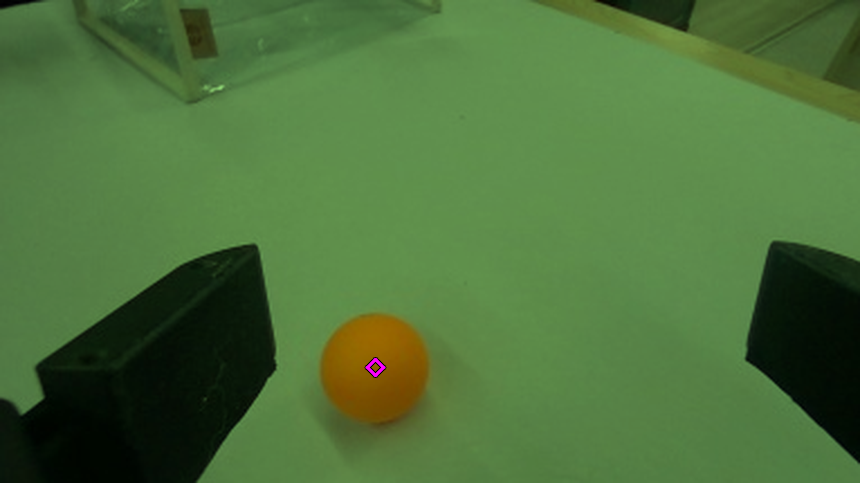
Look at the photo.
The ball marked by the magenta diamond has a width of four centimetres.
